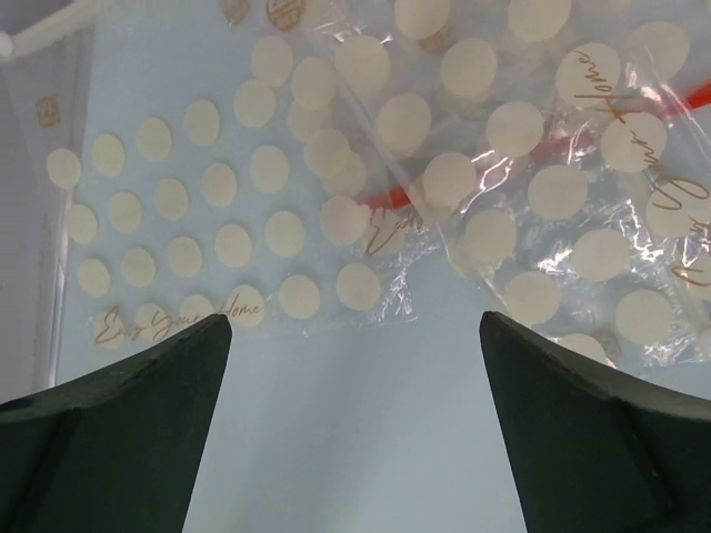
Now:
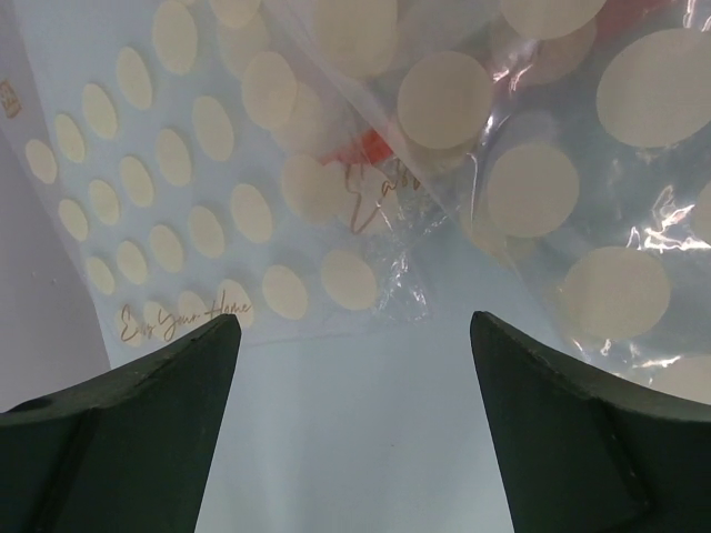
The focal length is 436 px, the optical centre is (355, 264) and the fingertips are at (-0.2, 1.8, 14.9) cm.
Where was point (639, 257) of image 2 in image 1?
[545, 278]
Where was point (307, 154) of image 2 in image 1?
[348, 197]
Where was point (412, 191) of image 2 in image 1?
[415, 230]
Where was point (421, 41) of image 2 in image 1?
[439, 144]
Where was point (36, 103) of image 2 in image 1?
[80, 120]
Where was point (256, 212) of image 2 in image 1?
[288, 233]
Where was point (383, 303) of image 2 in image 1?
[383, 305]
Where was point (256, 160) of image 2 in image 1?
[301, 195]
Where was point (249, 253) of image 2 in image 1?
[272, 265]
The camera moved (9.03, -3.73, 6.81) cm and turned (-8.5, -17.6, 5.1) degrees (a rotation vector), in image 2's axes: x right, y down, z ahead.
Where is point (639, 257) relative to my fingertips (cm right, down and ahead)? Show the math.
Same point in image 1: (545, 278)
Lens distortion: small
Without the rotation = (545, 278) rotated by (8.5, 17.6, -5.1) degrees = (737, 181)
Shift in x = 737 − 639 = 98 px
Pixels from centre = 737 − 355 = 382 px
Depth = (focal length × move right − pixels from centre × move ahead) / shift = (436 × 9.03 − 382 × 6.81) / 98 = (3937.08 − 2601.42) / 98 = 1335.66 / 98 = 13.6 cm
Right of the camera ≈ 9.0 cm
Down from the camera ≈ -0.2 cm
Offset = (right, down, depth) − fingertips = (9.0, -0.2, 13.6) − (-0.2, 1.8, 14.9) = (9.2, -2.0, -1.3) cm
Between the fingers? no
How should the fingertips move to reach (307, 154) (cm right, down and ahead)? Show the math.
Same point in image 1: (348, 197)
Lens distortion: small
Without the rotation = (348, 197) rotated by (8.5, 17.6, -5.1) degrees = (478, 119)
Shift in x = 478 − 307 = 171 px
Pixels from centre = 478 − 355 = 123 px
Depth = (focal length × move right − pixels from centre × move ahead) / shift = (436 × 9.03 − 123 × 6.81) / 171 = (3937.08 − 837.63) / 171 = 3099.45 / 171 = 18.1 cm
Right of the camera = (x − centre x) × depth / focal length = (307 − 355) × 18.1 / 436 = -2.0 cm
Down from the camera = (y − centre y) × depth / focal length = (154 − 264) × 18.1 / 436 = -4.6 cm
Offset = (right, down, depth) − fingertips = (-2.0, -4.6, 18.1) − (-0.2, 1.8, 14.9) = (-1.8, -6.4, 3.2) cm
Between the fingers? no
